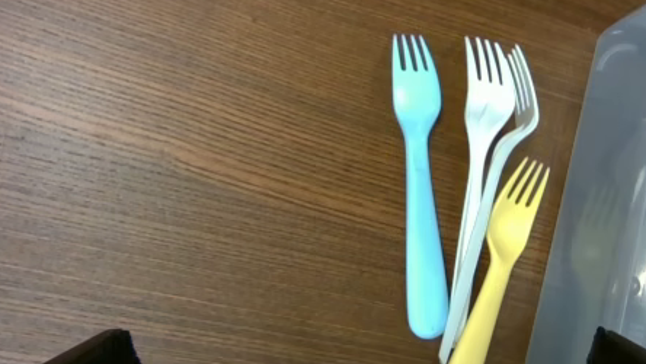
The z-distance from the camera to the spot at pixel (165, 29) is 23.6 cm.
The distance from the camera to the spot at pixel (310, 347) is 23.2 cm.
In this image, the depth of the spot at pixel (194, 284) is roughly 22.7 cm.
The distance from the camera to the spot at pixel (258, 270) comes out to 23.2 cm.
